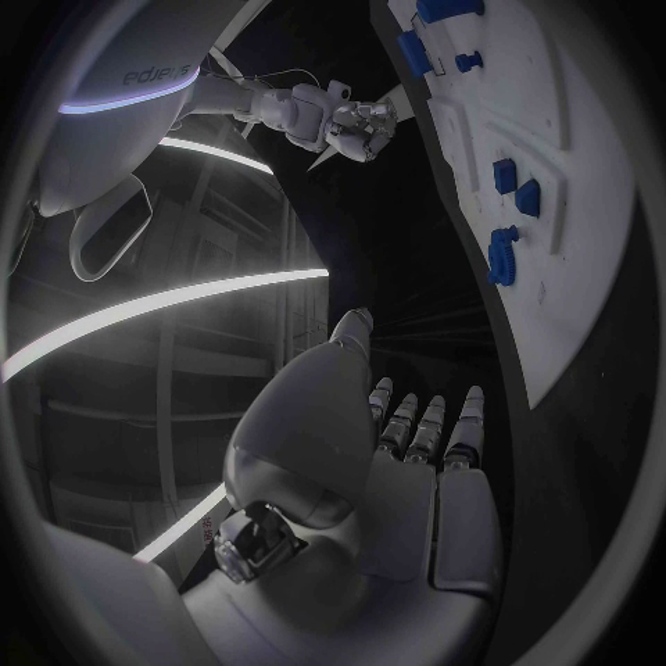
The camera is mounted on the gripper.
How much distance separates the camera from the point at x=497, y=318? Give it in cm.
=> 25 cm.
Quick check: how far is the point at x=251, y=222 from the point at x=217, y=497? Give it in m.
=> 3.26 m.
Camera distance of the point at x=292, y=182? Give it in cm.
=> 135 cm.
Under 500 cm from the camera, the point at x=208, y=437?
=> Yes.
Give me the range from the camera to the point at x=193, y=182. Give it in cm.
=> 199 cm.
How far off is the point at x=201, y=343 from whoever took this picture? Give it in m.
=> 1.98 m.
